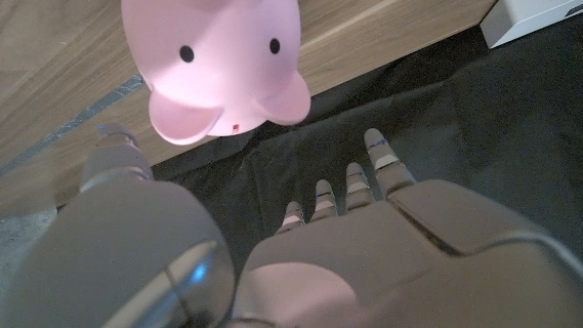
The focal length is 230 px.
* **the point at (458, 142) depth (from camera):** 38.1 cm
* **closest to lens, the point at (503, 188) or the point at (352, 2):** the point at (352, 2)
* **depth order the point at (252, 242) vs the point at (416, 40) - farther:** the point at (252, 242)
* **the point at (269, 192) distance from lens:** 50.4 cm
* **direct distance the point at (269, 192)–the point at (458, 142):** 35.5 cm
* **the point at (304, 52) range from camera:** 32.1 cm
